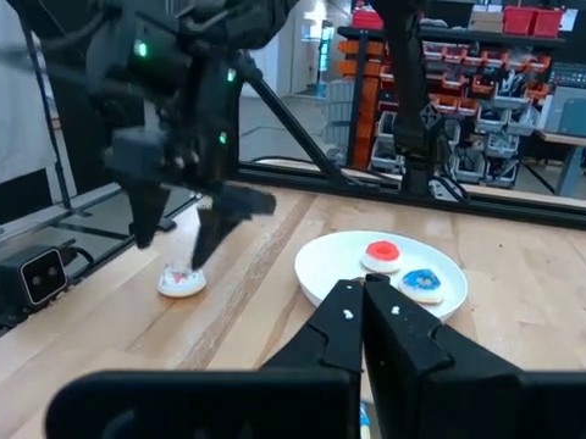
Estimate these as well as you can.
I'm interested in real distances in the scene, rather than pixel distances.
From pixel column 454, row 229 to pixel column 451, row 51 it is 165.3 cm.
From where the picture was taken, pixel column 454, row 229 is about 60.3 cm away.
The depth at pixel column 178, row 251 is 49.8 cm.
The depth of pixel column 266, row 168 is 77.3 cm.
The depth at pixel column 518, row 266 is 50.8 cm.
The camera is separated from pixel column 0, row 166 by 222.2 cm.
